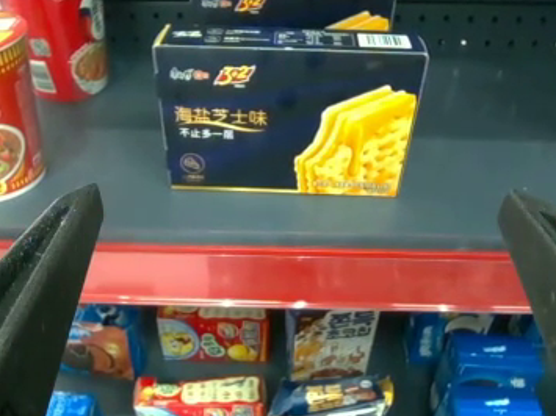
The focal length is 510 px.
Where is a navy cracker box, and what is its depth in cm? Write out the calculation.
Position in the image: (288, 102)
Opposite edges: (159, 106), (414, 115)
Apparent span = √((414 − 159)² + (115 − 106)²) = 255 px
Physical span ≈ 15.2 cm
Depth = focal length × physical span ÷ apparent span = 510 × 15.2 ÷ 255 = 30.4 cm
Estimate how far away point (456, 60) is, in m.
0.52
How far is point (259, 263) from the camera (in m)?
0.31
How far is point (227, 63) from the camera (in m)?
0.29
